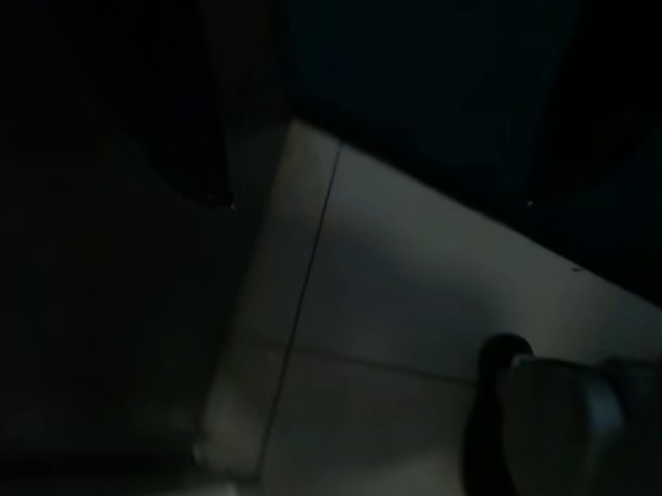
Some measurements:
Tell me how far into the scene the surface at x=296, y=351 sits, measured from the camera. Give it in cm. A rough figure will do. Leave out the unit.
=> 63
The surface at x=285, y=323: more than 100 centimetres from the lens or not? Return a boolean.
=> false
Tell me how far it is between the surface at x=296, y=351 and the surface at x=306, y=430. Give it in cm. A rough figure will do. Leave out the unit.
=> 10
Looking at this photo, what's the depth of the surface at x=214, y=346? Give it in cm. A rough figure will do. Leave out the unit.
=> 55
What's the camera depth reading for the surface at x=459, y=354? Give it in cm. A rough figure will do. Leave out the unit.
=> 61
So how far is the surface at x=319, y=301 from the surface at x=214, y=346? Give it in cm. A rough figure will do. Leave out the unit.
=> 16
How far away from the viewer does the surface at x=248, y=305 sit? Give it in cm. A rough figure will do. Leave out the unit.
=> 60
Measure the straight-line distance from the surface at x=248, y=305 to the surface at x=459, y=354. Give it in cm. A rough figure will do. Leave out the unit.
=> 27
